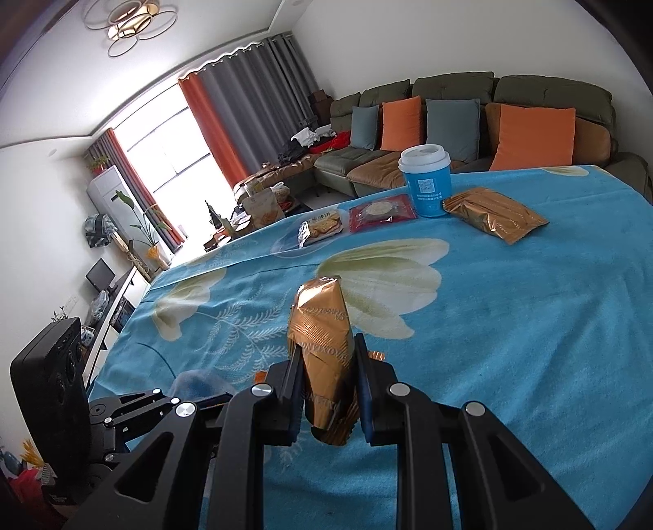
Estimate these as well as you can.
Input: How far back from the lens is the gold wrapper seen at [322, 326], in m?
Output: ~0.106 m
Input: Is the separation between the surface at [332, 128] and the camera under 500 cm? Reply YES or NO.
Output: YES
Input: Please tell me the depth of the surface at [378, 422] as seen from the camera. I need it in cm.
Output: ~6.8 cm
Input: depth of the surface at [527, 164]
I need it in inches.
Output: ~27.8 in
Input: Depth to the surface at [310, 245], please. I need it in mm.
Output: ~309 mm
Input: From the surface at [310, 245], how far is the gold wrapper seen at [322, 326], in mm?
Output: ~214 mm
